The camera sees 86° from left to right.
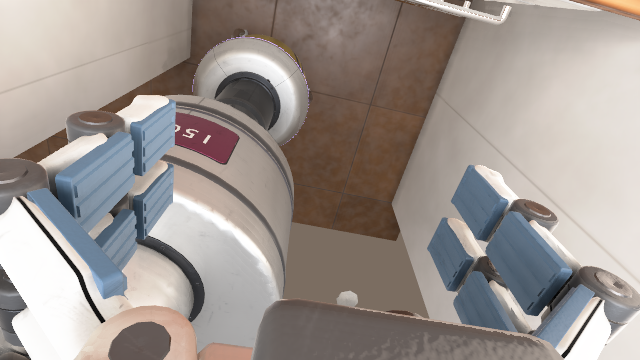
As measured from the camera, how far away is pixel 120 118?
0.346 feet

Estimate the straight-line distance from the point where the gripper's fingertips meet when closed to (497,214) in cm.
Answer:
7.1

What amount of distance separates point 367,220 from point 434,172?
547 mm

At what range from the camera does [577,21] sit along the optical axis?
0.747m

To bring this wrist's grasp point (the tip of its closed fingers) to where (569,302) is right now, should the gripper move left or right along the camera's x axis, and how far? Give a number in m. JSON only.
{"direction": "right", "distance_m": 0.060}

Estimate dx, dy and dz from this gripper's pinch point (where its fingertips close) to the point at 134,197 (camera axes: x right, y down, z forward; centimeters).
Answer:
(-6.4, 0.5, -2.9)

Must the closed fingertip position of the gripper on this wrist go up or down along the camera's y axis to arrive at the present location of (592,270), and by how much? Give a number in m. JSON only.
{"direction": "down", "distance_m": 0.023}

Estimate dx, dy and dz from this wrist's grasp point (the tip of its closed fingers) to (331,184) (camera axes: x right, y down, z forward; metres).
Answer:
(0.056, 0.020, 1.497)

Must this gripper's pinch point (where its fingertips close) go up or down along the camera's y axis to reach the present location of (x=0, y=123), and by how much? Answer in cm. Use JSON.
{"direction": "up", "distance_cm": 8.8}

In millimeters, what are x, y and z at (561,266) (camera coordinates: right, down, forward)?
(66, 23, 93)

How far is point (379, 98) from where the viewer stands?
1441mm

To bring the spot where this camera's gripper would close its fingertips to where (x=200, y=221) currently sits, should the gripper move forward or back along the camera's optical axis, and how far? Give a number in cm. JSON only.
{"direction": "forward", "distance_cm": 18.4}

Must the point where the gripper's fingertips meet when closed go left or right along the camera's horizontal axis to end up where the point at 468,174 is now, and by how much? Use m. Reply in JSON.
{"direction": "right", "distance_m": 0.063}

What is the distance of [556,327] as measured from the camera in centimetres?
7.3

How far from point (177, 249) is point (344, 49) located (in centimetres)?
117.5

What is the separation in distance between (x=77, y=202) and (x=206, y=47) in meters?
1.414

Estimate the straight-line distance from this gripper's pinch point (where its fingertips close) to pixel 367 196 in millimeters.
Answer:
1551

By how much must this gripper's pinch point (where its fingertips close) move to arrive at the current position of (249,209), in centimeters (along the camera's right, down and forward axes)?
(-7.7, 3.2, 23.3)

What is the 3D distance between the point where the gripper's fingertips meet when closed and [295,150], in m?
1.419

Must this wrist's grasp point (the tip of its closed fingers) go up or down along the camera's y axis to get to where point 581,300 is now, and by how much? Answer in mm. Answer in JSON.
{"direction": "down", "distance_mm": 28}
